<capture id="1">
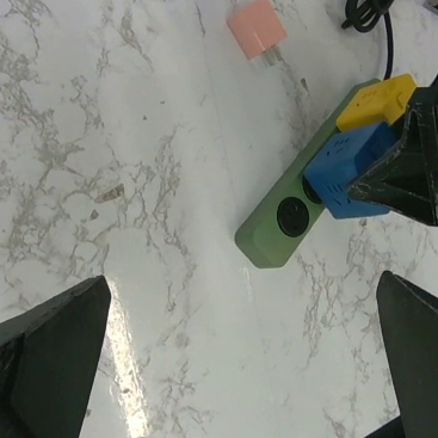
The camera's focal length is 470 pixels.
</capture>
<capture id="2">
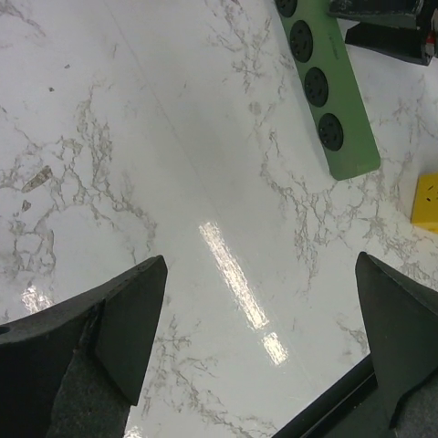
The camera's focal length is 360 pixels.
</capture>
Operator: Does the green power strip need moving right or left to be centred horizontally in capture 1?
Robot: left
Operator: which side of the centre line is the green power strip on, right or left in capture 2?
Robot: right
